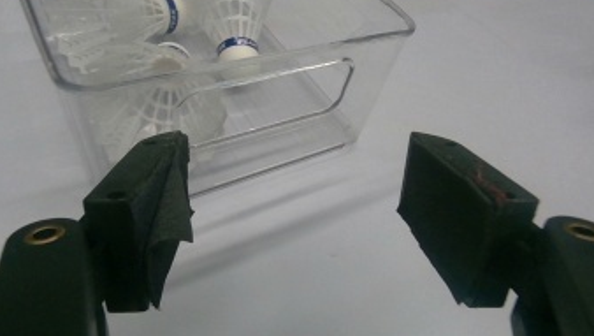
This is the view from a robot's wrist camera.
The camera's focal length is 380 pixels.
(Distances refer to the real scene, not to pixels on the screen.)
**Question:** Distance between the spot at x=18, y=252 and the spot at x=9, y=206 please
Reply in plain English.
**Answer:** Straight-line distance, the spot at x=18, y=252 to the spot at x=9, y=206: 12.8 cm.

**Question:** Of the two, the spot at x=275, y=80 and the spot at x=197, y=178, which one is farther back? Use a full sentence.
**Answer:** From the camera's viewpoint, the farther of the spot at x=275, y=80 and the spot at x=197, y=178 is the spot at x=275, y=80.

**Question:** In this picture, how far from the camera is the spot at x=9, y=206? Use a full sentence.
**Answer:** From the viewpoint of this photo, the spot at x=9, y=206 is 16.4 cm away.

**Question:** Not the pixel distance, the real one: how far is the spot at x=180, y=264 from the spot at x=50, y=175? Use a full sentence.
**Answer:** Measured point to point, the spot at x=180, y=264 and the spot at x=50, y=175 are 8.0 cm apart.

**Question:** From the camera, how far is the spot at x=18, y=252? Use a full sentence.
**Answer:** Relative to the camera, the spot at x=18, y=252 sits at a depth of 6.4 cm.

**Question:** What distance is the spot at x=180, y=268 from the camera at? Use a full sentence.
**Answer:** The spot at x=180, y=268 has a depth from the camera of 16.4 cm.

